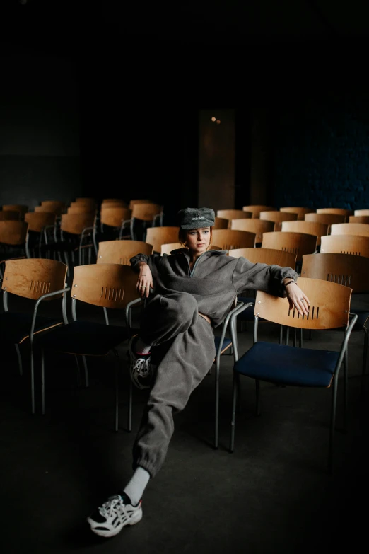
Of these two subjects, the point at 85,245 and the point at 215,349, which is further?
the point at 85,245

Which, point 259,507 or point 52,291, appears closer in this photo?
point 259,507

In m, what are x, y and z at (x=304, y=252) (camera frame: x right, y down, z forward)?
(1.06, -0.22, 4.51)

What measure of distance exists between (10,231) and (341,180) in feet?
18.1

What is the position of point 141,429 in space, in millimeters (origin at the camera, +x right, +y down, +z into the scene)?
(-184, 655, 2201)

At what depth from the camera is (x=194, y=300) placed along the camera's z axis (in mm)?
2465

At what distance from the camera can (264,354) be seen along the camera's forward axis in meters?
2.65

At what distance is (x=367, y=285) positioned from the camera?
342 centimetres

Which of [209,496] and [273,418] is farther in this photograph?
[273,418]

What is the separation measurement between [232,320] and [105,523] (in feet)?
3.88

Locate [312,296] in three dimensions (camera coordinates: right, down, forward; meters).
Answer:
(0.69, 0.10, 2.75)

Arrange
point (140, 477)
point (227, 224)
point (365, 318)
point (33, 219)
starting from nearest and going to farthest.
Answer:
1. point (140, 477)
2. point (365, 318)
3. point (227, 224)
4. point (33, 219)

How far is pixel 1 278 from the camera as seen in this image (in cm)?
380

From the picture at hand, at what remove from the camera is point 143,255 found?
120 inches

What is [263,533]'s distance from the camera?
2014 millimetres

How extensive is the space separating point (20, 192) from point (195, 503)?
29.7 ft

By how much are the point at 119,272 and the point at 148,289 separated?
0.44 metres

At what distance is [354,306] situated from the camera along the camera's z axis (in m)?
5.12

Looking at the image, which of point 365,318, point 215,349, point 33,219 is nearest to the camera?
point 215,349

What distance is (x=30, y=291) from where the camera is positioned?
3.39 meters

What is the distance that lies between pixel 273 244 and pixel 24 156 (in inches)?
278

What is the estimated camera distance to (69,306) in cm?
507

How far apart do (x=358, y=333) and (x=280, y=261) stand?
1217 mm
